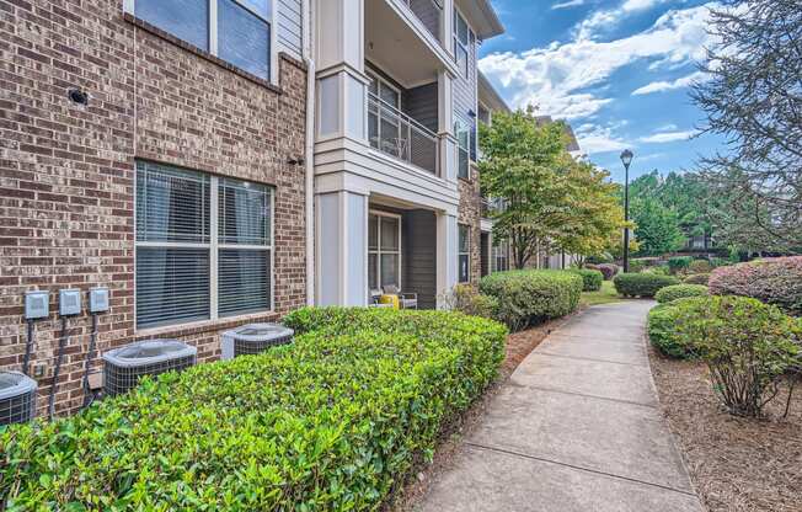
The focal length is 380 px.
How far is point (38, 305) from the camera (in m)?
3.324
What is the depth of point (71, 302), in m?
3.521
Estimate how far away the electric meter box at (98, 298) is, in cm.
370.1
